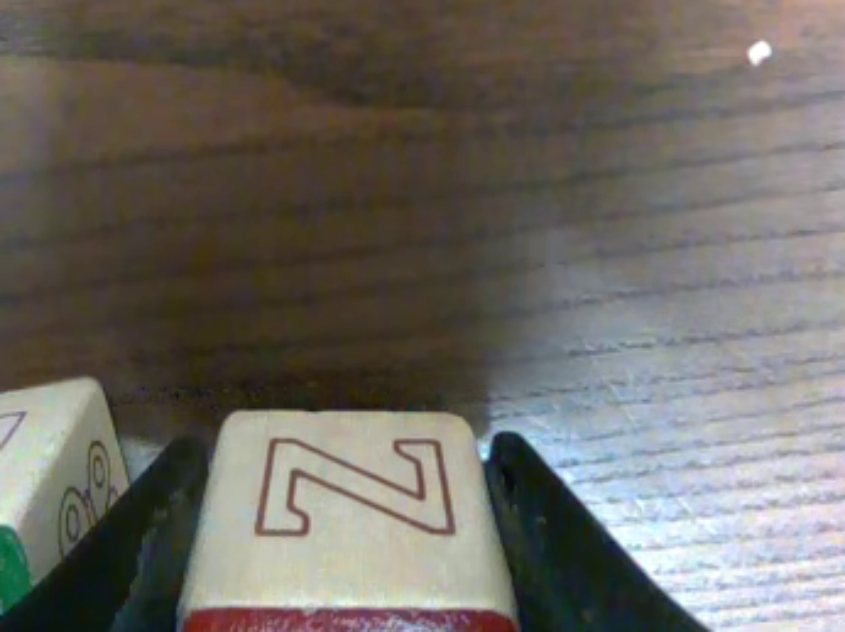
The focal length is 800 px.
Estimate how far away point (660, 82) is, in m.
0.095
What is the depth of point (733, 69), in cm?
9.5
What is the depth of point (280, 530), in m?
0.075
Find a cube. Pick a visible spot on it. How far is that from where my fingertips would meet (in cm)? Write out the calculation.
Where the fingertips would meet: at (325, 483), depth ≈ 9.5 cm
Cube: at (346, 552), depth ≈ 7.3 cm
Forward = object depth - fingertip depth = 7.3 - 9.5 = -2.2 cm
Right of the fingertips ≈ 0.2 cm
Down from the fingertips ≈ -0.2 cm
Total distance = √(forward² + right² + down²) = √((-2.2)² + 0.2² + (-0.2)²) = 2.2 cm
